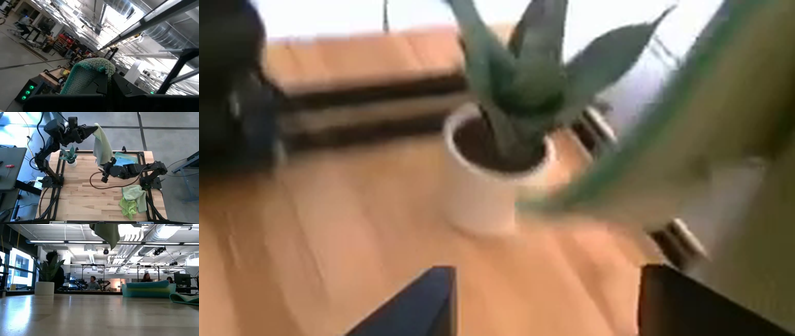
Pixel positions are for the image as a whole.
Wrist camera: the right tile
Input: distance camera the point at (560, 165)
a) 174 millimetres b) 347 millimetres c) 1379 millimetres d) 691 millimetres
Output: d
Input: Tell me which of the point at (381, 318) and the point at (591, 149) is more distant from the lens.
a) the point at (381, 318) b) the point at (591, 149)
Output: b
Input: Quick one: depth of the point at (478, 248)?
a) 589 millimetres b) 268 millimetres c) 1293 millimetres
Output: a
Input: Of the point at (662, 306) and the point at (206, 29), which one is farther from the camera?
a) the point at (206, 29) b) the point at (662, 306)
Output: a
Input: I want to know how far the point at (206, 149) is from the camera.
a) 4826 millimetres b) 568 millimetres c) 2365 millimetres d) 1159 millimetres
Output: b
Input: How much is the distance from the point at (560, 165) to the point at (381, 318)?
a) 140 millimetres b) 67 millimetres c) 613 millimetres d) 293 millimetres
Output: c
